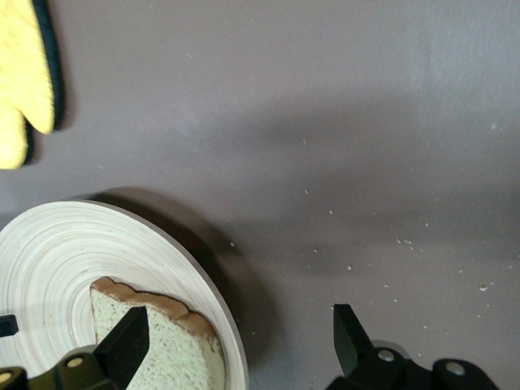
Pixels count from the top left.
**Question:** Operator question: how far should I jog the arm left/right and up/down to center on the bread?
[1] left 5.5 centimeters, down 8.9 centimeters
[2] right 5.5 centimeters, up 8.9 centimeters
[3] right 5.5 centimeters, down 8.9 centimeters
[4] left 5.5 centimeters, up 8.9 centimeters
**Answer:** 1

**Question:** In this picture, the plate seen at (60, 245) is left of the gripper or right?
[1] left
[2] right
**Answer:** 1

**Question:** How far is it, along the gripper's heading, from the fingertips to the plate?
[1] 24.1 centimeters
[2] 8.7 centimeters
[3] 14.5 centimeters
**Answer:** 3

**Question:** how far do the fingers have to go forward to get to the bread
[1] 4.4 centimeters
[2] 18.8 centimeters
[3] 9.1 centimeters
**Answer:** 3

